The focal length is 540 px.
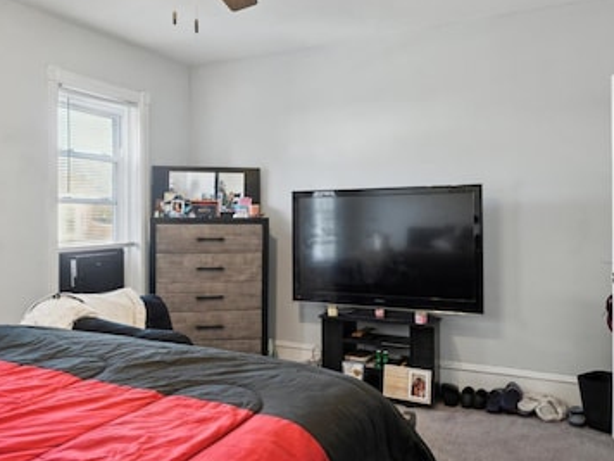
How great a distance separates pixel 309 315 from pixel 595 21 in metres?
2.87

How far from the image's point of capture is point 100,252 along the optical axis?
12.8 feet

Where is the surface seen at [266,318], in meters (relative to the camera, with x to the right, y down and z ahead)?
(-0.33, 0.69, 4.27)

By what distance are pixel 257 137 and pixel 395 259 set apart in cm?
166

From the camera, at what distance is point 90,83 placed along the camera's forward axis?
376 centimetres

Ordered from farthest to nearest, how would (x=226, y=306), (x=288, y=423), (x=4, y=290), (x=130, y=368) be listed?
(x=226, y=306)
(x=4, y=290)
(x=130, y=368)
(x=288, y=423)

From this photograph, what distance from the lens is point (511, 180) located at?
12.6ft

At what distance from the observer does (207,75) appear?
483 centimetres

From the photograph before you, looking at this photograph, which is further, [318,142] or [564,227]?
[318,142]

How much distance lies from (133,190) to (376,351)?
7.44 ft

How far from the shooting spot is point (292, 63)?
14.8ft

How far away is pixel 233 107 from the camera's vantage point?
15.5 feet

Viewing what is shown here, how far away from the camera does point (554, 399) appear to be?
3673mm

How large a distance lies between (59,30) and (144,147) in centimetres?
109

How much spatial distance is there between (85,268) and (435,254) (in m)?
2.44

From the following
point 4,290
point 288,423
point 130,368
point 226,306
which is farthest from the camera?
point 226,306

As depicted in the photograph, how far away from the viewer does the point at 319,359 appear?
4.40 meters

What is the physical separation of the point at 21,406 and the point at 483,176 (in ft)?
11.0

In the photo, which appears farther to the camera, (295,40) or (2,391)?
(295,40)

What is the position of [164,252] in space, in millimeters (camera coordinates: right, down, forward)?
(-1090, 169, 4025)

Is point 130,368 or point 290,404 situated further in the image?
point 130,368

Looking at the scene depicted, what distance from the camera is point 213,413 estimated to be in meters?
1.28

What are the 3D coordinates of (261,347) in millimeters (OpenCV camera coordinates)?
(-367, 907, 4193)
